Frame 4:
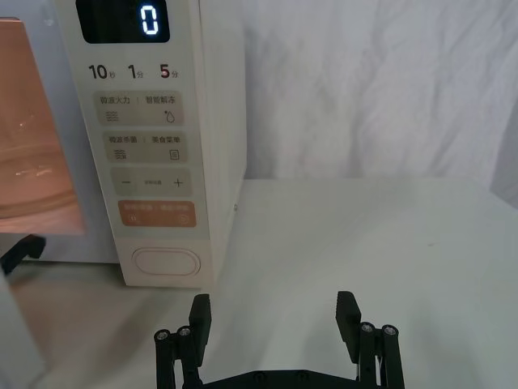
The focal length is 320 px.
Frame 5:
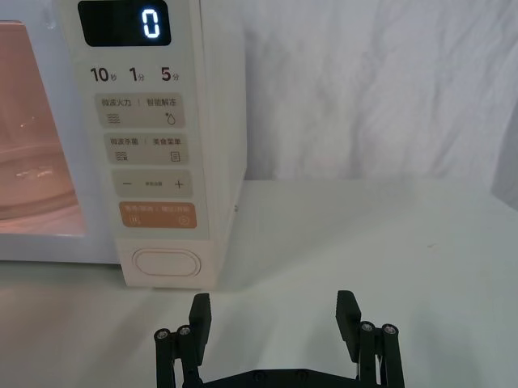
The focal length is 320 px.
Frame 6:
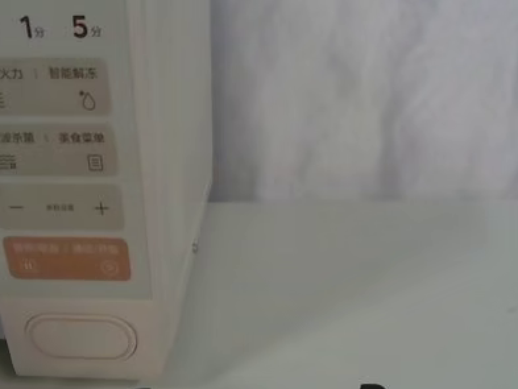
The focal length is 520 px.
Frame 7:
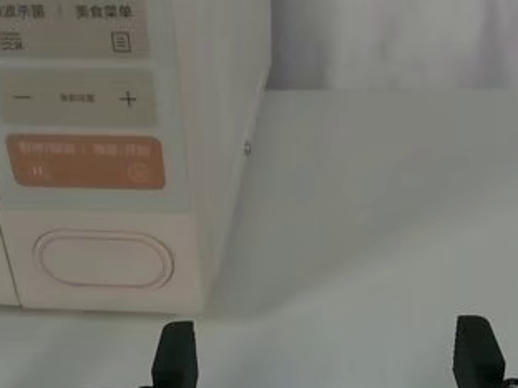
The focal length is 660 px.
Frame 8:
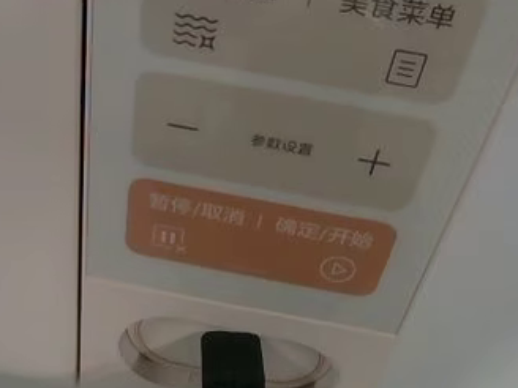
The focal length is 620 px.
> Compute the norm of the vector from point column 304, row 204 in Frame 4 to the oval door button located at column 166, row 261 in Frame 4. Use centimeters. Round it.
23
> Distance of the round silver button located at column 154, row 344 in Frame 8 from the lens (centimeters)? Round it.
17
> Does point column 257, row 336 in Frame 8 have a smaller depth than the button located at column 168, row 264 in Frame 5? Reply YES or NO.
YES
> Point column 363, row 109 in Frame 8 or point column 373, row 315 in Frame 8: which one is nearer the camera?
point column 363, row 109 in Frame 8
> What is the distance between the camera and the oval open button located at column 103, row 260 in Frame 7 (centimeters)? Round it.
27
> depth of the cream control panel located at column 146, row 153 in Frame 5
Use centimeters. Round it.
22
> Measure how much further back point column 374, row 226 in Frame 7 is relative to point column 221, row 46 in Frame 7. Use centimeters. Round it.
8
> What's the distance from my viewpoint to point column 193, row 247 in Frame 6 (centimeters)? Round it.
37
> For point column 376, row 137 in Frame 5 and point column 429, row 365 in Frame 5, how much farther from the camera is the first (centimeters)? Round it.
34
